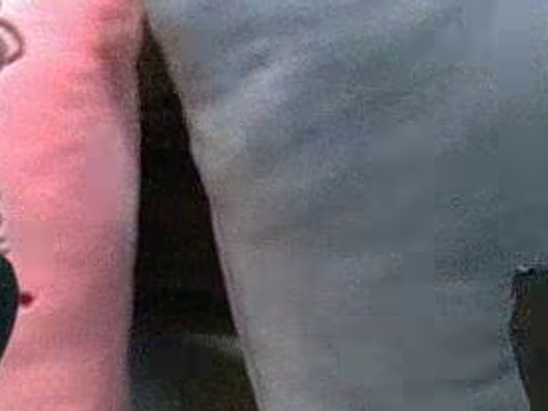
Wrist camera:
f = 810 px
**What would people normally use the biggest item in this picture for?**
resting or leaning on

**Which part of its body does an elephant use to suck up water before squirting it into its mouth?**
An elephant uses its trunk to suck up water.

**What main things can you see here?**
a pink cushion and a grey cushion

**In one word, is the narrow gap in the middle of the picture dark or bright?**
Dark

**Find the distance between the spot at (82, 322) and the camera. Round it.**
41 cm

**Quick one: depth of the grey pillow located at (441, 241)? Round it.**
33 cm

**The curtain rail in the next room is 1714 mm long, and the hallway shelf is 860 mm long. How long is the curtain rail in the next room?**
1714 mm

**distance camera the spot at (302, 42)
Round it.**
32 cm

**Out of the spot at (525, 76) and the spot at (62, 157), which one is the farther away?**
the spot at (62, 157)

